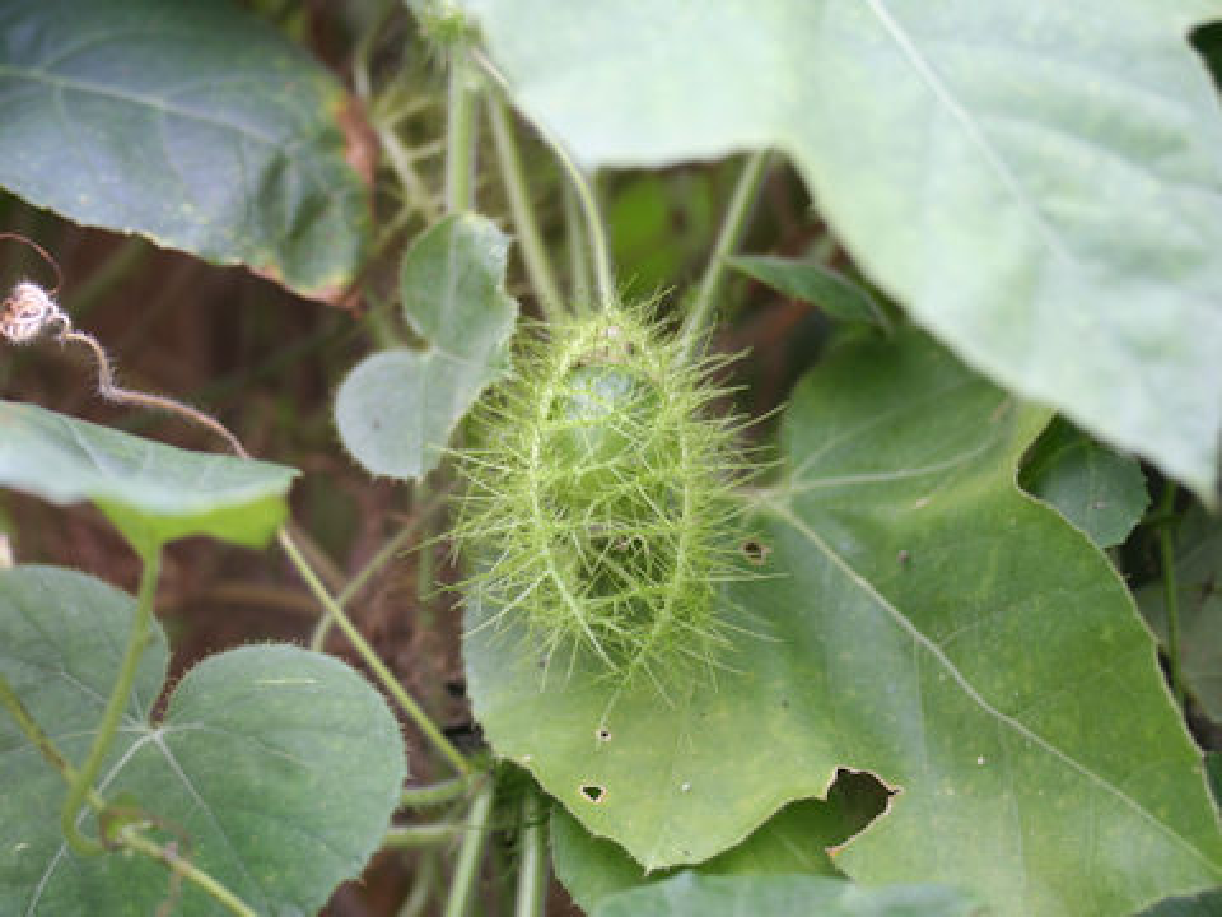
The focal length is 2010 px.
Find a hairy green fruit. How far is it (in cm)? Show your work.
Position in the image: (604, 497)
Edge pixels: (589, 319), (622, 676)
Size in pixels = sqrt((622 - 589)^2 + (676 - 319)^2) = 359 px
Real size: about 4.0 cm
Depth = focal length * real size / size in pixels = 2010 * 4.0 / 359 = 22.4 cm
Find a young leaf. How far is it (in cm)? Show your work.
Position in the image: (451, 360)
Edge pixels: (378, 472), (490, 222)
Size in pixels = sqrt((490 - 378)^2 + (472 - 222)^2) = 274 px
Real size: about 3.3 cm
Depth = focal length * real size / size in pixels = 2010 * 3.3 / 274 = 24.2 cm
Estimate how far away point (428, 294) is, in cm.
24.5
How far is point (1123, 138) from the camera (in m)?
0.19
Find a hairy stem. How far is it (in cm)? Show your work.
Position in the image: (113, 709)
Edge pixels: (72, 846), (159, 548)
Size in pixels = sqrt((159 - 72)^2 + (846 - 548)^2) = 310 px
Real size: about 3.0 cm
Depth = focal length * real size / size in pixels = 2010 * 3.0 / 310 = 19.5 cm
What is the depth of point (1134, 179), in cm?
18.6
